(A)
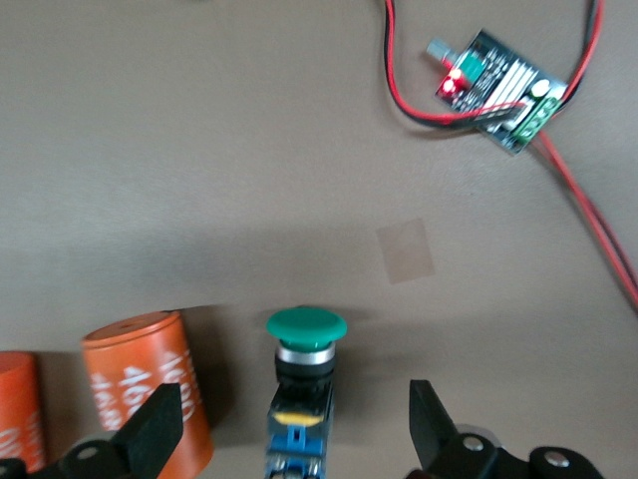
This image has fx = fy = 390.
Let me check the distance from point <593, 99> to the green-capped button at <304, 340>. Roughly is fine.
18 cm

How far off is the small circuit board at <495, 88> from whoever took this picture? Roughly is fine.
18 cm

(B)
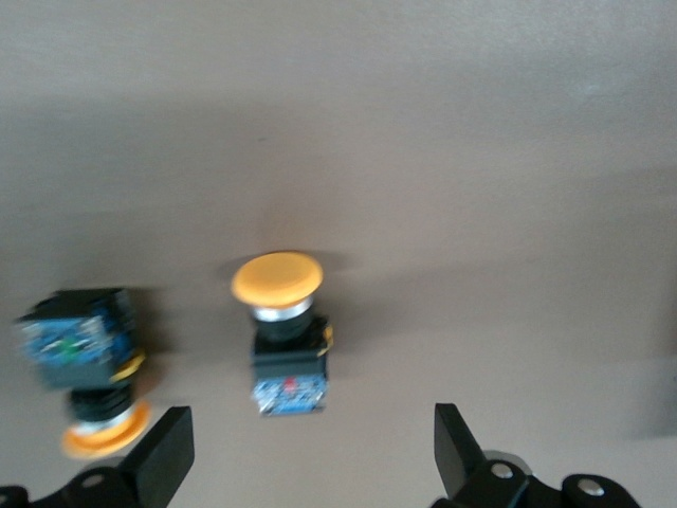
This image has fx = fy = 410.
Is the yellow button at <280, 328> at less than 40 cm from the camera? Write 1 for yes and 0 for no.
1

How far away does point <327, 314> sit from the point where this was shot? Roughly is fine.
22 cm

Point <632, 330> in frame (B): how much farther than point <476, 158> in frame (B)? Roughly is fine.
5 cm

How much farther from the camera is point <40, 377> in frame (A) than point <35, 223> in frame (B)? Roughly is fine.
4 cm

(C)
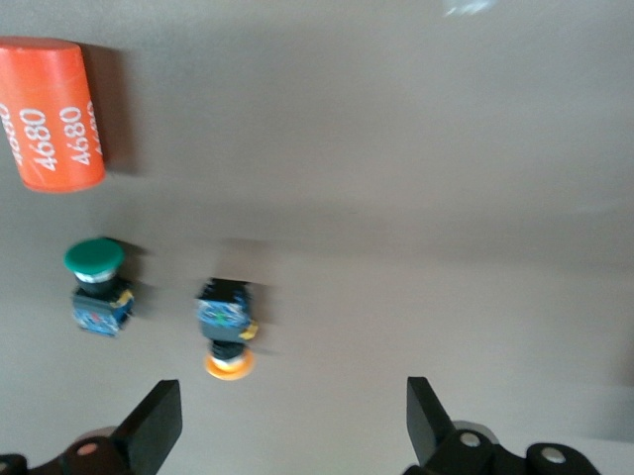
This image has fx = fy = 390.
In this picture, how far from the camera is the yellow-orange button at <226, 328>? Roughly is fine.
29 cm

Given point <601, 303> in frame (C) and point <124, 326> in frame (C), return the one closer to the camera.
point <601, 303> in frame (C)

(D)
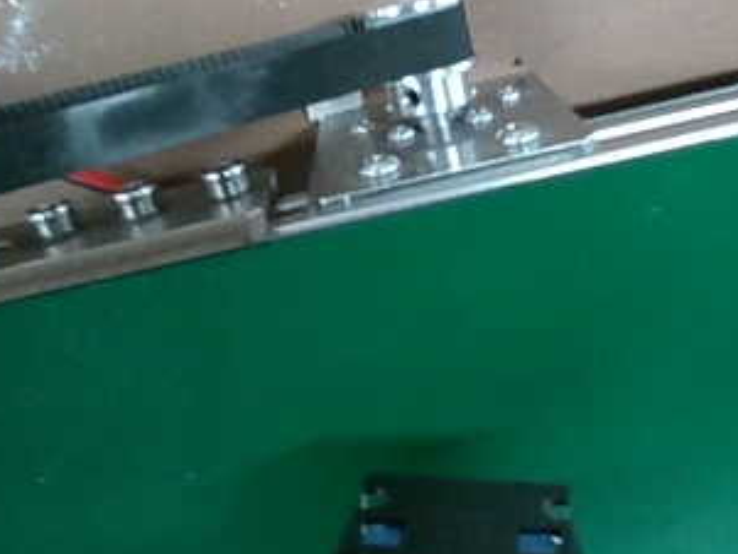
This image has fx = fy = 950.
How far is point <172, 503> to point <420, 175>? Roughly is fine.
7 cm

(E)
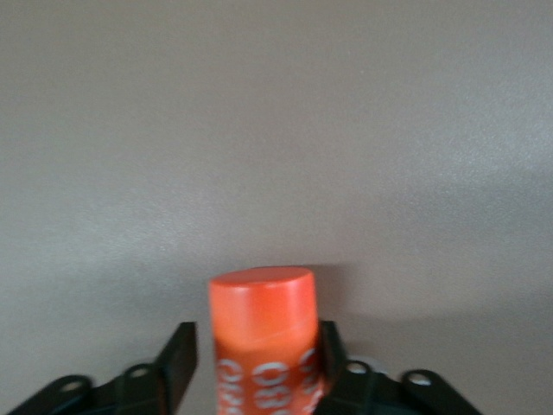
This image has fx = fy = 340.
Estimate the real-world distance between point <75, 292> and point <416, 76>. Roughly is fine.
22 cm

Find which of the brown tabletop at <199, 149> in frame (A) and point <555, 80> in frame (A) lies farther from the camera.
the brown tabletop at <199, 149> in frame (A)

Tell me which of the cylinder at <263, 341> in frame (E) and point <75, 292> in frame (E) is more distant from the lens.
point <75, 292> in frame (E)

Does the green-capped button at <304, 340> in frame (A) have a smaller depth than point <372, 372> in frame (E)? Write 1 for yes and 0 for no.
0

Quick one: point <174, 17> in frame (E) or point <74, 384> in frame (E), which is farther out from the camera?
point <174, 17> in frame (E)

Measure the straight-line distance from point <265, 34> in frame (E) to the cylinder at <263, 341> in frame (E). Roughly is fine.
15 cm

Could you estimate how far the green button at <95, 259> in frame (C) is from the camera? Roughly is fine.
28 cm

